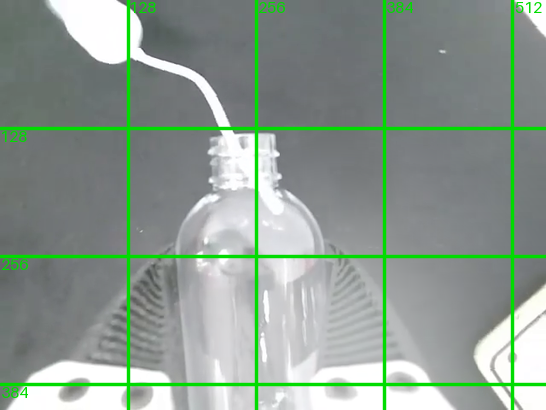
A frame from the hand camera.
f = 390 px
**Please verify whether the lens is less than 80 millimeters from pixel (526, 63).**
nope

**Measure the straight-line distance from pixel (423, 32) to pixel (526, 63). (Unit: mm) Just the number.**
55

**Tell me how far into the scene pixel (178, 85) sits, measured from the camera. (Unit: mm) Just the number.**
180

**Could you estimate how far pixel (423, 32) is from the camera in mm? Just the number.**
192

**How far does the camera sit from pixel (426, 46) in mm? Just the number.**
191

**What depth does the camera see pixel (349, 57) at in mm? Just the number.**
187

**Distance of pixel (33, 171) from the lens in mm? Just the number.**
170

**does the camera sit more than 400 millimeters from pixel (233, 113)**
nope

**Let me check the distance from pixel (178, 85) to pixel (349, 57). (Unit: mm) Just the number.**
82

